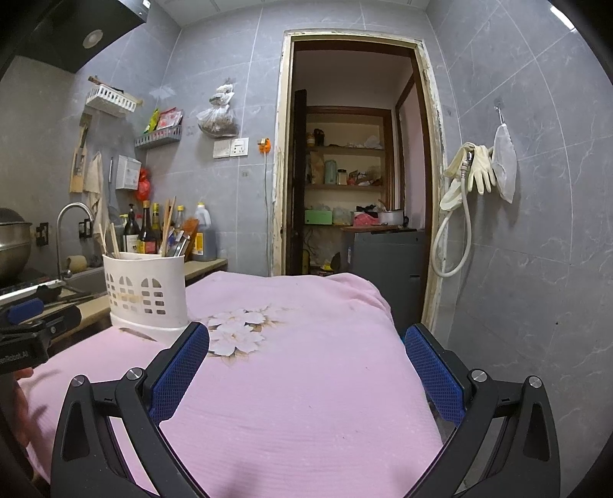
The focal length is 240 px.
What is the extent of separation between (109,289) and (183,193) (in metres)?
0.830

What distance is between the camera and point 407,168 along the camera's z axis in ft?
5.755

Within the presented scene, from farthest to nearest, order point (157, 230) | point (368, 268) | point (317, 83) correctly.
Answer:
point (317, 83), point (368, 268), point (157, 230)

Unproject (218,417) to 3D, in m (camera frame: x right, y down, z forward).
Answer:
(-0.080, 0.151, 0.172)

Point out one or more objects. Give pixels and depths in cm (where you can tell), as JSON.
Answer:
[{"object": "cloth", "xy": [307, 402], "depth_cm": 20.5}, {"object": "open doorway", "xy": [356, 192], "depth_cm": 221.6}, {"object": "holder", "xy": [145, 293], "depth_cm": 28.9}, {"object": "wall", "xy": [536, 230]}]

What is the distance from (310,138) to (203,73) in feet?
4.497

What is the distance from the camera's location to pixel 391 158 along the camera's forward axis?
79.01 inches

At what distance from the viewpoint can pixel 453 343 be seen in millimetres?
887

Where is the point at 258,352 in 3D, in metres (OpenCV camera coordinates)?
(-0.064, 0.134, 0.303)

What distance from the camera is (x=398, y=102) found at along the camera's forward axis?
1.723 meters

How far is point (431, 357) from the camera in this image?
0.261ft

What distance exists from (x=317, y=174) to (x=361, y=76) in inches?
43.15

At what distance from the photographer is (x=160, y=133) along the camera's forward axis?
0.869 meters

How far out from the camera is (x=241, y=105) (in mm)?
923

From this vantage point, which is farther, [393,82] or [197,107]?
[393,82]

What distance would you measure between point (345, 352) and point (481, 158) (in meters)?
0.805

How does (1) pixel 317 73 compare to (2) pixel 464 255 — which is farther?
(1) pixel 317 73

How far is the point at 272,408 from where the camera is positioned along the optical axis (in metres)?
0.195
